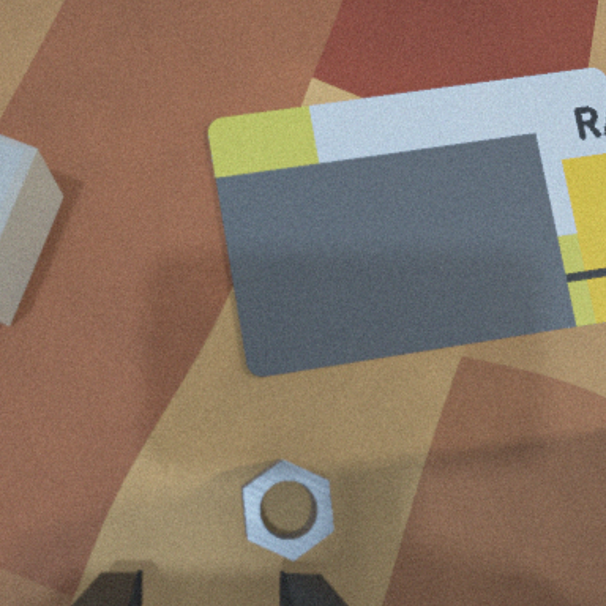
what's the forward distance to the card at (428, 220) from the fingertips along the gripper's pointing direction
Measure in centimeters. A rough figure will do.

2 cm.

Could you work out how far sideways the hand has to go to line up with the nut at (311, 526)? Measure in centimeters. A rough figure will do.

2 cm to the right.

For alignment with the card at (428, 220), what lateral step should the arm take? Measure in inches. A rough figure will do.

2 in to the right.

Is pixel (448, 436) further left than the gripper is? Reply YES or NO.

NO.

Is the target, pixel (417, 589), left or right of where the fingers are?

Right.

